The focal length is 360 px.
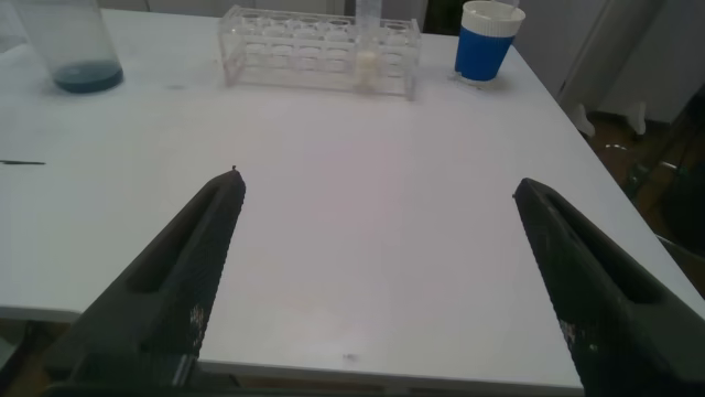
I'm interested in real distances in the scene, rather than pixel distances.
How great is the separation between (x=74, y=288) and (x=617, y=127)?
2.144 m

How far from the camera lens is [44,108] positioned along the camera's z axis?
0.395 meters

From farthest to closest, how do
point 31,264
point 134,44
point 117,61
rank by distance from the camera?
1. point 134,44
2. point 117,61
3. point 31,264

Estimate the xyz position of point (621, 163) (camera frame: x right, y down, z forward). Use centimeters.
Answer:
(114.6, -16.4, 149.0)

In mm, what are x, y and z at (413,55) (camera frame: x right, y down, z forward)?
(77, -177, 431)

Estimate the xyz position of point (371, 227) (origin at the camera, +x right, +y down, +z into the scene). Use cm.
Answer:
(1.8, 2.1, 29.6)

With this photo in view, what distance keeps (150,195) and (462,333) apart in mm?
273

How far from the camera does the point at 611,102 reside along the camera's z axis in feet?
5.683

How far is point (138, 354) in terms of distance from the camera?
6.0 cm

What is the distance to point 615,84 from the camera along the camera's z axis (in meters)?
1.688

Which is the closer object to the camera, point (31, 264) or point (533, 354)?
point (533, 354)

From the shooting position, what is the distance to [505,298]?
0.835ft

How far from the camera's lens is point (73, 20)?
372 mm

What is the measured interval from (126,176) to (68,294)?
0.397 feet

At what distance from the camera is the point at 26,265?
252mm

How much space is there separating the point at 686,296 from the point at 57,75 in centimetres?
63.5

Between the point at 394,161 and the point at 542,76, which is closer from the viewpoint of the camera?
the point at 394,161

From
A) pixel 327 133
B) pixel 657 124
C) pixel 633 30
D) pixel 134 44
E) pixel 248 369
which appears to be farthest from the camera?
pixel 657 124

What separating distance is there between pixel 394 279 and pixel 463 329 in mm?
56

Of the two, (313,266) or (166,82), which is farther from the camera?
(166,82)

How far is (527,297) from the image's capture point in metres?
0.256

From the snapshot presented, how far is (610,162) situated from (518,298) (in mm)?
1596

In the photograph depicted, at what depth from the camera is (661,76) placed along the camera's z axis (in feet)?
5.292
